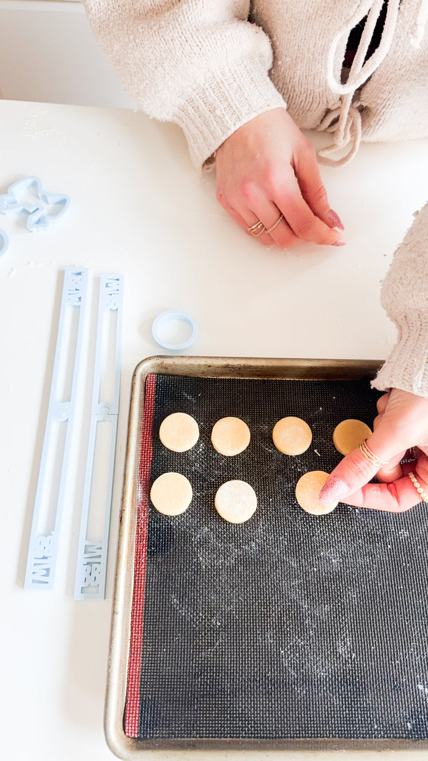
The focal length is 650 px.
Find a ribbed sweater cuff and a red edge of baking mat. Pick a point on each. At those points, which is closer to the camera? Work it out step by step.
Ribbed sweater cuff: pixel (224, 106), depth ≈ 58.7 cm
Red edge of baking mat: pixel (140, 565), depth ≈ 49.8 cm
Compare the depths: 49.8 < 58.7
Closer: red edge of baking mat
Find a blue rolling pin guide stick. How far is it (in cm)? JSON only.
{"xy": [102, 416], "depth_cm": 55.9}
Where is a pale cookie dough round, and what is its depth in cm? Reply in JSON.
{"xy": [312, 493], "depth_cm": 51.9}
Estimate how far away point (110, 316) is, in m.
0.603
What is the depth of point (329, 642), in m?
0.482
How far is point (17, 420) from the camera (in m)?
0.559
